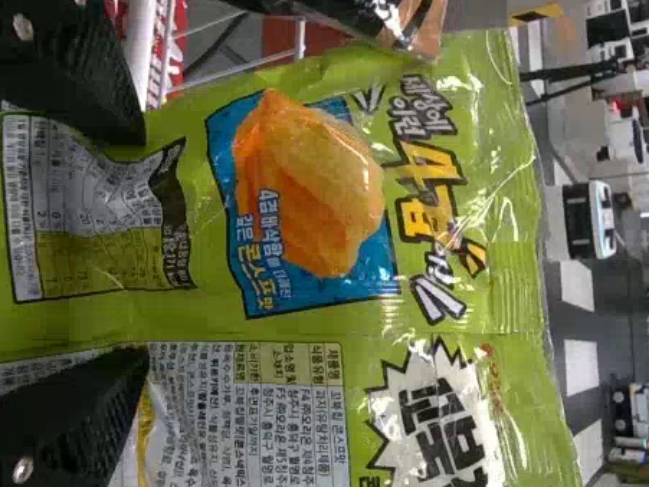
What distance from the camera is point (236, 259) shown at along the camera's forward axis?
140mm

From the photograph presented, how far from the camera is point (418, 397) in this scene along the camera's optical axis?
0.441 feet

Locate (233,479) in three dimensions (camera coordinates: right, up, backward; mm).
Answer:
(-22, -57, -136)

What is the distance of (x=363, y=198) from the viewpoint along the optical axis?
13.8cm

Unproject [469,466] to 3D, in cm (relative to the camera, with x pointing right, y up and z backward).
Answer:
(3.5, -5.3, -13.3)

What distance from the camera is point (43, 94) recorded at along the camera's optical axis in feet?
0.423

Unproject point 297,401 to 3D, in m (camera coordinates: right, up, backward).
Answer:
(-0.006, -0.038, -0.135)

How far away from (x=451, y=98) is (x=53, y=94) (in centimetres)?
10.5

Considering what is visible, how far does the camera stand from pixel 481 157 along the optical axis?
159 mm

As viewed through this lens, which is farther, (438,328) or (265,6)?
(265,6)

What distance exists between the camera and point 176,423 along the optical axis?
143 millimetres

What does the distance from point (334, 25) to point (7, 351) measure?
133 millimetres

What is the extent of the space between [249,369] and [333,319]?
2.4 cm

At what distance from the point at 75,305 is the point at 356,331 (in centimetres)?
7.6

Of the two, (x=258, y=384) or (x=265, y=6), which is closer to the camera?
(x=258, y=384)

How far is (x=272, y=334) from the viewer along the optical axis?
0.462 feet

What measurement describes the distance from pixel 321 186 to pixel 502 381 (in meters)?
0.068

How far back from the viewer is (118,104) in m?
0.143

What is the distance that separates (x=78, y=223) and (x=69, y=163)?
17mm

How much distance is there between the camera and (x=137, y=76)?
0.273m

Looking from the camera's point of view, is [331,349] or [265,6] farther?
[265,6]
